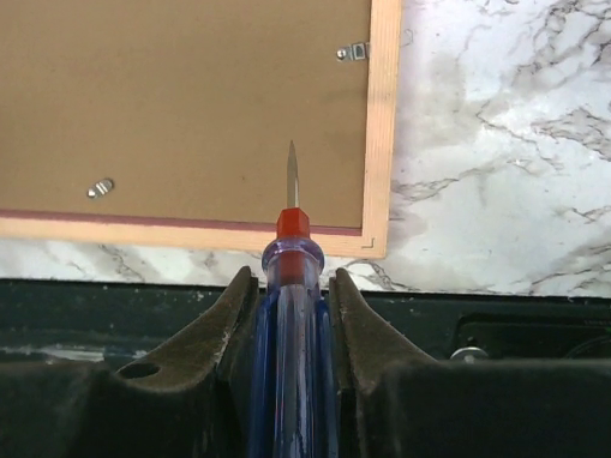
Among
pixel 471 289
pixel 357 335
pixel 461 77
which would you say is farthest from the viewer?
pixel 471 289

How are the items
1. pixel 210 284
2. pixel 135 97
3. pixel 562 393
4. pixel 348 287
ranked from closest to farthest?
pixel 562 393 → pixel 348 287 → pixel 135 97 → pixel 210 284

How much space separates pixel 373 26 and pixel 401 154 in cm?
7.6

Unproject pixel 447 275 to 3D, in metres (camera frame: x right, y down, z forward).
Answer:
(0.094, 0.031, 0.310)

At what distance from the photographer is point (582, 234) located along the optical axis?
11.15 inches

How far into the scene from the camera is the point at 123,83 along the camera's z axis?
0.898 feet

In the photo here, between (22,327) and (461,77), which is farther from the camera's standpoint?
(22,327)

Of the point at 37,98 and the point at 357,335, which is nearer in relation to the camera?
the point at 357,335

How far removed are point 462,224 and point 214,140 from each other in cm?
16.1

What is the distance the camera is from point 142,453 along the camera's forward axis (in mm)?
45

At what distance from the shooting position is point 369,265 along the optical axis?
315mm

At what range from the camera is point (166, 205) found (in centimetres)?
30.5

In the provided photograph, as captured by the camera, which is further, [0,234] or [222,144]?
[0,234]

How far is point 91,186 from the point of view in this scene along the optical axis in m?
0.31

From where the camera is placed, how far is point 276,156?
279mm

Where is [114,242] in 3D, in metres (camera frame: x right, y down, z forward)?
(-0.125, 0.009, 0.313)

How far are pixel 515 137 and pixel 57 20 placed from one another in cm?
26.7

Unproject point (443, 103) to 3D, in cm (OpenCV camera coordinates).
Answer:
(7.8, -7.1, 26.1)

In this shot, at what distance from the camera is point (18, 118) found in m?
0.29

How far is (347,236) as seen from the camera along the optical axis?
286mm

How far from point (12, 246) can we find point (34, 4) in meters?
0.18

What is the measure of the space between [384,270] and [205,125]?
0.15m
